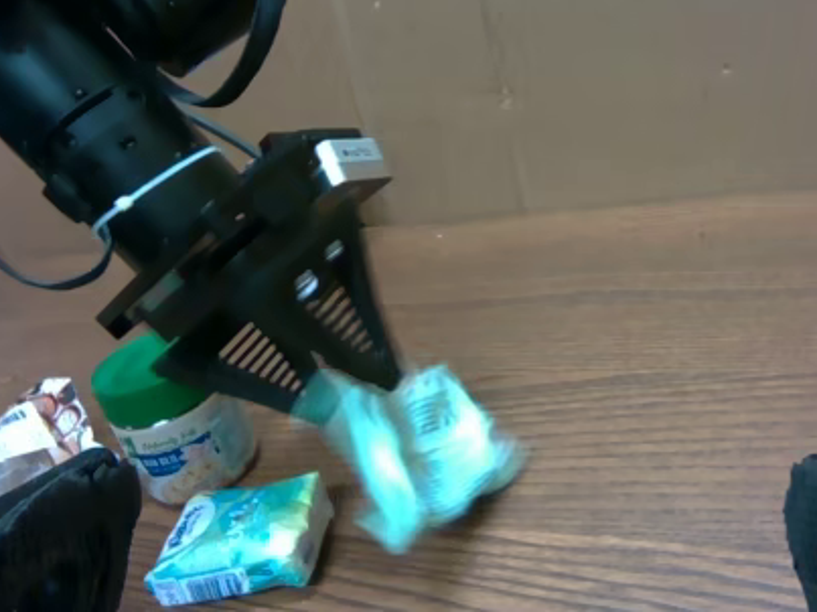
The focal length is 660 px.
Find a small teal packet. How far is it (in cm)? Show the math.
Location: (244, 542)
Opposite edges: (161, 556), (324, 526)
Apparent size = sqrt((324 - 161)^2 + (556 - 526)^2) = 166 px
Real size: about 7.6 cm
Depth = focal length * real size / apparent size = 660 * 7.6 / 166 = 30.2 cm
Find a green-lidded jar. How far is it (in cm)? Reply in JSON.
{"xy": [185, 432], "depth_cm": 35.4}
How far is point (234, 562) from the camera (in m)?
0.29
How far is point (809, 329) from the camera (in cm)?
40.1
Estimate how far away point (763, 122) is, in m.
0.56
